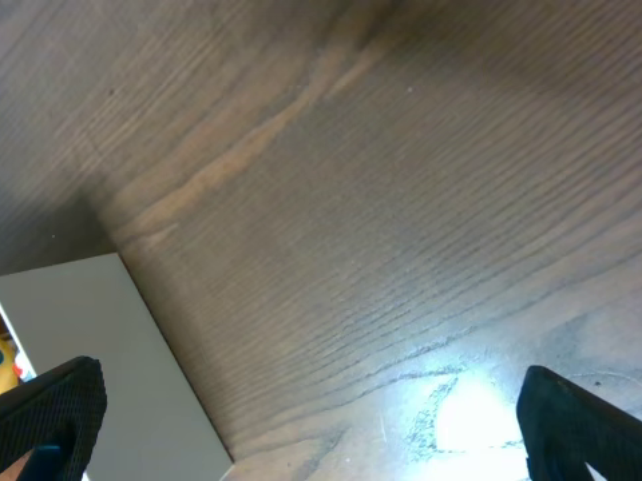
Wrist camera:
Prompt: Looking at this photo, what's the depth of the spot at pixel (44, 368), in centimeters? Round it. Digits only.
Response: 24

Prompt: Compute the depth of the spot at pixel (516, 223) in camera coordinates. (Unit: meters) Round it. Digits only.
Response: 0.24

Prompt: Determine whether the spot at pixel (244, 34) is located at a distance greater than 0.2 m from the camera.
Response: Yes.

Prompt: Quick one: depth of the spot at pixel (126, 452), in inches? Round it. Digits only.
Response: 10

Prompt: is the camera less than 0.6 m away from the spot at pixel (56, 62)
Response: Yes.

